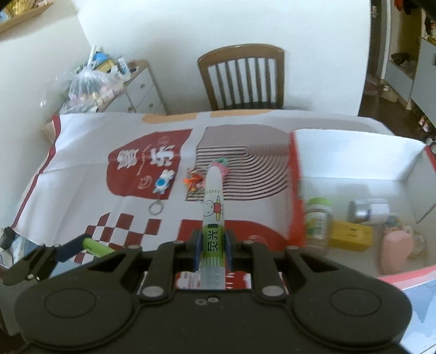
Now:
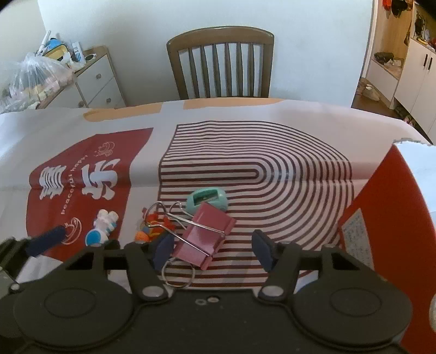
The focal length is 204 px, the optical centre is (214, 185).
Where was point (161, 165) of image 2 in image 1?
[197, 148]
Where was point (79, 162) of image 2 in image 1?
[148, 147]
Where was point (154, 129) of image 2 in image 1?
[193, 129]
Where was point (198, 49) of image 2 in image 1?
[223, 64]
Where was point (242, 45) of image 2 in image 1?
[259, 59]
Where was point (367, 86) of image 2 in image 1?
[385, 88]
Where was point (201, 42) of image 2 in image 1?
[225, 58]
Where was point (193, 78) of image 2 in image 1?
[221, 87]
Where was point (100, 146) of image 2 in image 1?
[160, 138]
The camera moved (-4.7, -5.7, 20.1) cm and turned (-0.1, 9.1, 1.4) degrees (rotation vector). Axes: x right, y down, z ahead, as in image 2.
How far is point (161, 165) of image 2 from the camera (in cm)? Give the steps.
Same point in image 1: (197, 148)
Lens distortion: small
Corrected for the turn = (197, 148) rotated by (0.1, -9.1, -1.4) degrees = (163, 147)
Disparity in y = 147 - 165 = -18 px
Pixels from centre = 147 - 185 = -38 px
Depth = (focal length * move down - pixels from centre * move ahead) / disparity = (204 * (-5.7) - (-38) * 20.1) / (-18) = (-1162.8 - (-763.8)) / (-18) = -399 / (-18) = 22.2 cm
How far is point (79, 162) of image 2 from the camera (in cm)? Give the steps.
Same point in image 1: (148, 147)
Lens distortion: too large to triangulate
Depth by eye: about 24.2 cm
